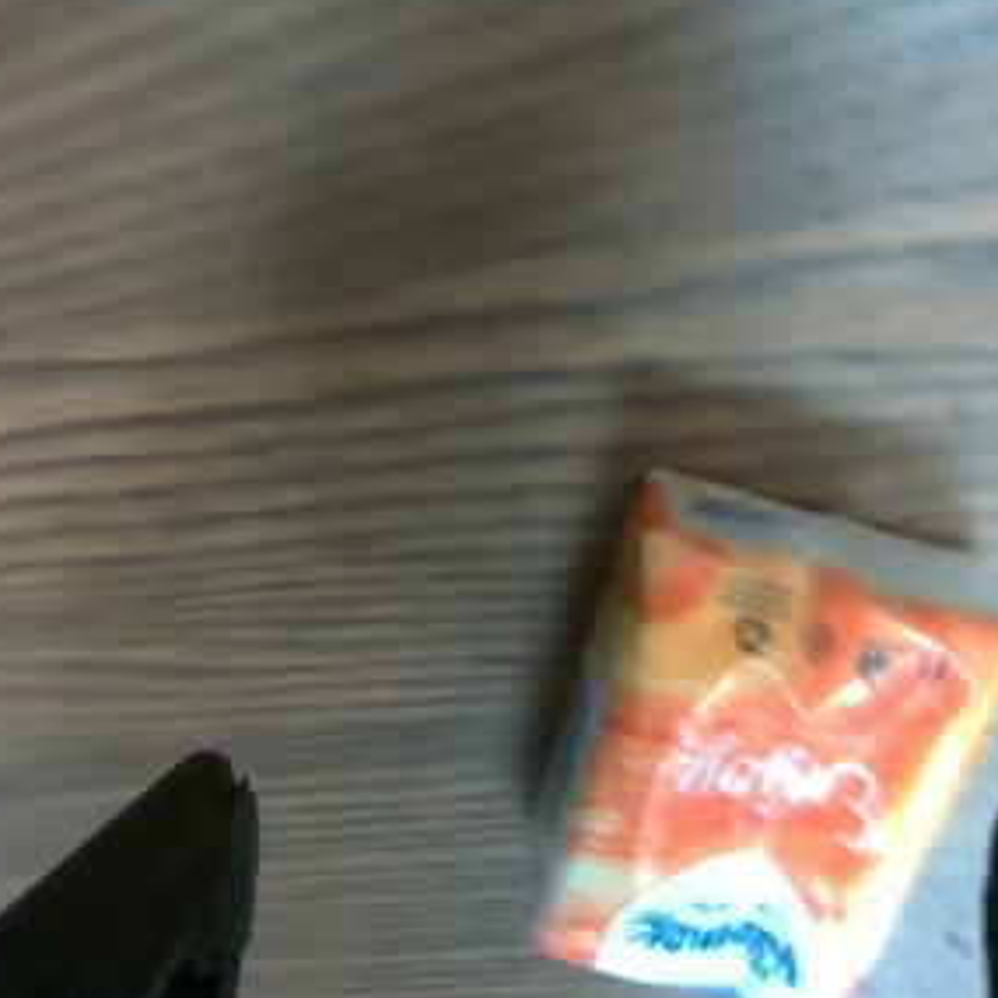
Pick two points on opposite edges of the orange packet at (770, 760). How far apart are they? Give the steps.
True size ≈ 5.2 cm
Edge pixels: (584, 700), (944, 817)
Size in the image = √((944 − 584)² + (817 − 700)²) = 379 px
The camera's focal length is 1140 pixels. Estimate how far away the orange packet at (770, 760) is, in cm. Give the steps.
Distance from the camera = focal length × true size / size in the image = 1140 × 5.2 / 379 = 15.6 cm
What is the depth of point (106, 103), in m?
0.158
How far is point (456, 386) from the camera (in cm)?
16.9
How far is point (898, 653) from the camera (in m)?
0.150
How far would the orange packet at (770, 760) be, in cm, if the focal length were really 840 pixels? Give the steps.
Distance from the camera = focal length × true size / size in the image = 840 × 5.2 / 379 = 11.5 cm
